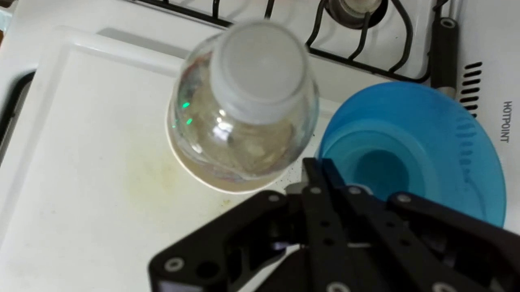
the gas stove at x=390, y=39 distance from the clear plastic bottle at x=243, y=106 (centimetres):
39
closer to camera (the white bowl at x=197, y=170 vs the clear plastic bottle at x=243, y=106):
clear plastic bottle
